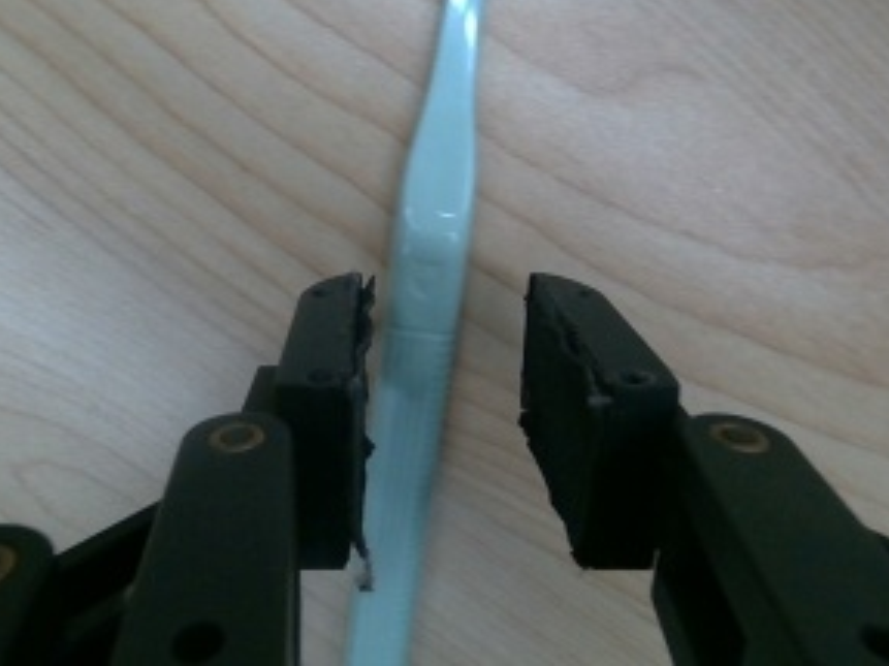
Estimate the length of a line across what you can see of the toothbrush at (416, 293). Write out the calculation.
Actual span ~ 1.3 cm
Endpoints: (388, 290), (462, 299)
Span in the image = sqrt((462 - 388)**2 + (299 - 290)**2) = 75 px
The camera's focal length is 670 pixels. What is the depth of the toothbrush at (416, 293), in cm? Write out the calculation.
Depth = focal length * actual span / span in the image = 670 * 1.3 / 75 = 11.6 cm
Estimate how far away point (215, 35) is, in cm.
11.0
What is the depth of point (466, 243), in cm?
11.2
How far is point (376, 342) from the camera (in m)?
0.12
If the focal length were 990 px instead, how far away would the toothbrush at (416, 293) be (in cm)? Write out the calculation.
Depth = focal length * actual span / span in the image = 990 * 1.3 / 75 = 17.2 cm
